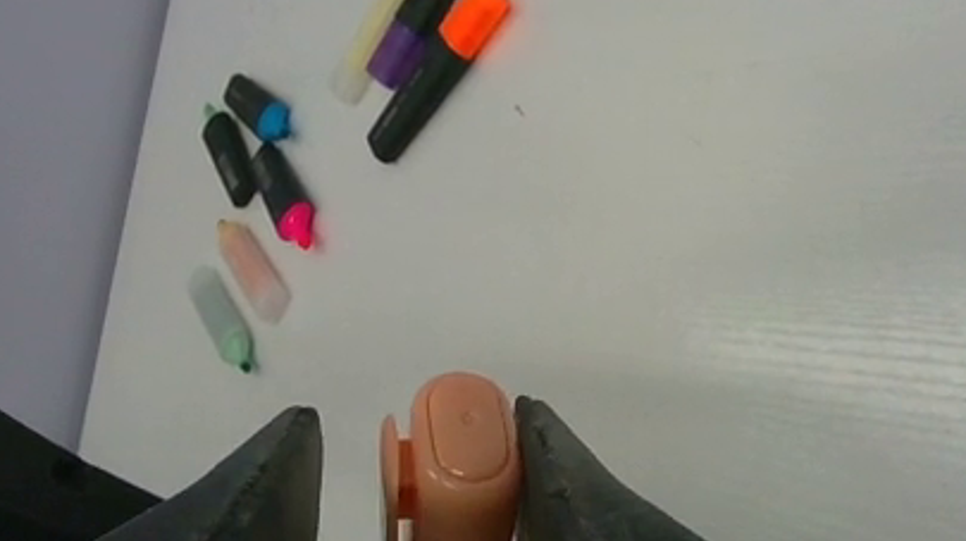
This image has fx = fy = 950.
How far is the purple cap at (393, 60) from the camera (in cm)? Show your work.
Physical size ≈ 3.1 cm
Edges: (379, 83), (413, 31)
Apparent size = √((413 − 379)² + (83 − 31)²) = 62 px
Distance from the camera = focal length × physical size ÷ apparent size = 950 × 3.1 ÷ 62 = 47.5 cm
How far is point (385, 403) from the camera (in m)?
0.460
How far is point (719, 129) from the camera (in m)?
0.344
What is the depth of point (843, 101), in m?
0.308
